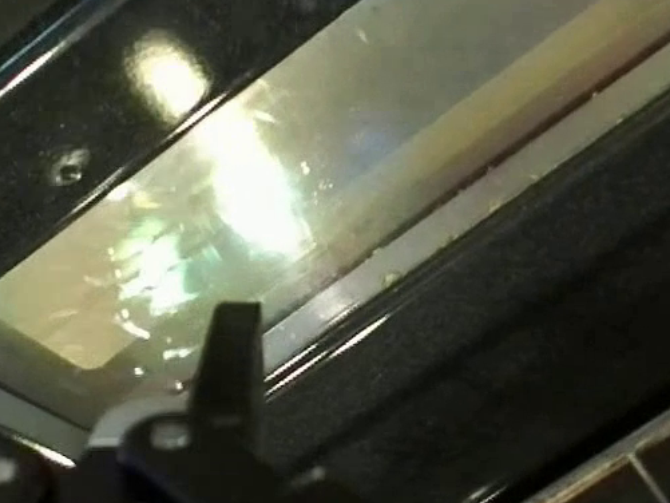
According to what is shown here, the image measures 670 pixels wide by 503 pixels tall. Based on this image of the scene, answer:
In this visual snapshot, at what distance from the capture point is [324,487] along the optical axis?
0.10 metres

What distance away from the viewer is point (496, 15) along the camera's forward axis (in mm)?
423

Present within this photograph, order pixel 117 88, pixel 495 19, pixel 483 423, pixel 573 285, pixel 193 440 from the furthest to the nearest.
pixel 483 423 → pixel 573 285 → pixel 495 19 → pixel 117 88 → pixel 193 440

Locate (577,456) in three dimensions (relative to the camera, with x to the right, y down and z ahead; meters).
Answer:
(0.137, 0.116, 0.558)

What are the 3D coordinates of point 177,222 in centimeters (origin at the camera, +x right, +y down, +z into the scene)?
(-7.1, -1.3, 44.4)

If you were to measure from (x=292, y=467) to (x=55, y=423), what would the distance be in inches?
4.69

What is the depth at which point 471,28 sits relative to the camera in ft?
1.39

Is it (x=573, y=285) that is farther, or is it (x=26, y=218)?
(x=573, y=285)

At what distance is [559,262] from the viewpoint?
455 millimetres

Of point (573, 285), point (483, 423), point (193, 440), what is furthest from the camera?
point (483, 423)

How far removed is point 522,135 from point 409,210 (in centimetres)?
6.2

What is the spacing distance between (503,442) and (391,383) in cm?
9.4

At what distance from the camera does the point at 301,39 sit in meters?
0.33

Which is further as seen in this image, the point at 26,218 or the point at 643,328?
the point at 643,328

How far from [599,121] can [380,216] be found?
0.11 m

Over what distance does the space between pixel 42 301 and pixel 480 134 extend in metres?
0.21

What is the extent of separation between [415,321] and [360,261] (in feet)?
0.12

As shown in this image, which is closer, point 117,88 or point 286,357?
point 117,88

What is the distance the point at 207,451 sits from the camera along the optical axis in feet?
0.37

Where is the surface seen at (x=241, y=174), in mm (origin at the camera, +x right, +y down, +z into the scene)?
(-42, -35, 442)

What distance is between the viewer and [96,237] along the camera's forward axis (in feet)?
1.44

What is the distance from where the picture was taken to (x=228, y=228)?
0.45 m

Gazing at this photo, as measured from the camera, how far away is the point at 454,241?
436 millimetres
